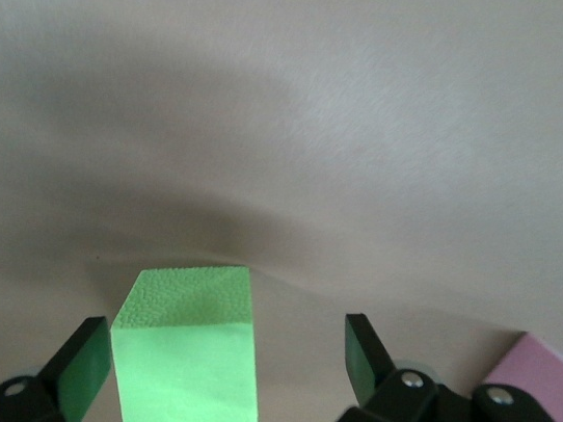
Q: How far does the camera sit from the pink block near column 533, row 367?
A: 0.225 meters
Q: Which way to the pink block near column 533, row 367 from the tool tip, left or right?
A: Right
Q: How far apart are the fingertips and the green block near column 182, row 328?
A: 0.019 meters
Q: For the hand to aim right at the pink block near column 533, row 367, up or down according to its camera?
A: Down
